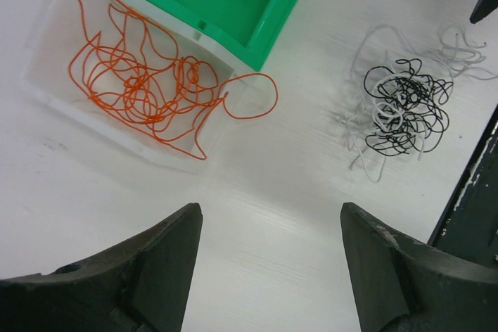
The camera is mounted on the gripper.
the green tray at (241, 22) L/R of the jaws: Left.
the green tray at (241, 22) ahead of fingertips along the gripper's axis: 25.0cm.
